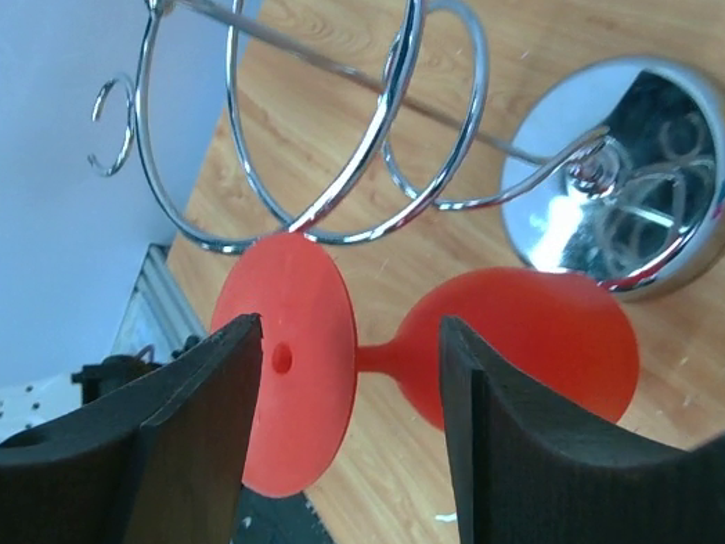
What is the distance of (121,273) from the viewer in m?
0.868

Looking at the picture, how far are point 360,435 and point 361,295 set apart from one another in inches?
4.53

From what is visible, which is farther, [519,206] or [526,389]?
[519,206]

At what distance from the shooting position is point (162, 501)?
80 mm

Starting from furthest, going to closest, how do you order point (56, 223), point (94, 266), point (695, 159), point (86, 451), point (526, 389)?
point (94, 266)
point (56, 223)
point (695, 159)
point (526, 389)
point (86, 451)

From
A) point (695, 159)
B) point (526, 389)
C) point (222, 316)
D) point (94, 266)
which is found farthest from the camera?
point (94, 266)

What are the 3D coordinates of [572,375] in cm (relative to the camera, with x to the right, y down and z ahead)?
(8.2, 4.0, 23.3)

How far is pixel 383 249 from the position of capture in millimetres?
499

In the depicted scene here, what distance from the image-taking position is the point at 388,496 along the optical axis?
1.514 feet

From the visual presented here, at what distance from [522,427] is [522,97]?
374 millimetres

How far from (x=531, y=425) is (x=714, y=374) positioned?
0.276 meters

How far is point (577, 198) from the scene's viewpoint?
348mm

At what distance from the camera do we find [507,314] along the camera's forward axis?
233 mm

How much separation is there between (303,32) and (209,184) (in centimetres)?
23.3

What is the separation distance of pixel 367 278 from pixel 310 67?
0.825ft

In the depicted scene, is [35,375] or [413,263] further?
[35,375]

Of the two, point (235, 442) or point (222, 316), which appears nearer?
point (235, 442)

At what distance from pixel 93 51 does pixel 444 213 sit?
0.506 m

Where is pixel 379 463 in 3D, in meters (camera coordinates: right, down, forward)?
(0.014, 0.149, 0.473)

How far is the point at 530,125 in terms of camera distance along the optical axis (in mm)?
380

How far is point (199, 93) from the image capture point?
31.22 inches

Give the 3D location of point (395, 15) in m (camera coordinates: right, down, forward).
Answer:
(0.030, -0.231, 0.526)

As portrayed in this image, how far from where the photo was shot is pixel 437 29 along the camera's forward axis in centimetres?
48.3
